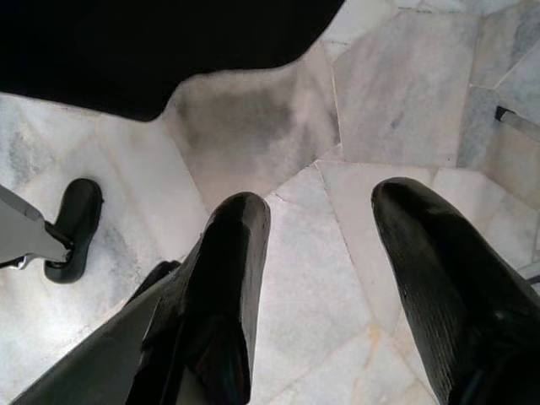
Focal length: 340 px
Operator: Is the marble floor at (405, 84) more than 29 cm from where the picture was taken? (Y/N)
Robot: Y.
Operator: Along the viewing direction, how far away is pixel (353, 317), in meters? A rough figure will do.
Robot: 0.67 m.
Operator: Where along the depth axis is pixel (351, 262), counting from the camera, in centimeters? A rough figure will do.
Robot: 67 cm.
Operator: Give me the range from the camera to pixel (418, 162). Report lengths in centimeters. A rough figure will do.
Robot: 67 cm.
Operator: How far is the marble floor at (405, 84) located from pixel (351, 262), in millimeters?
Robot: 366 mm.
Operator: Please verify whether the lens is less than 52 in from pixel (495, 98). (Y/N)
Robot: Y.
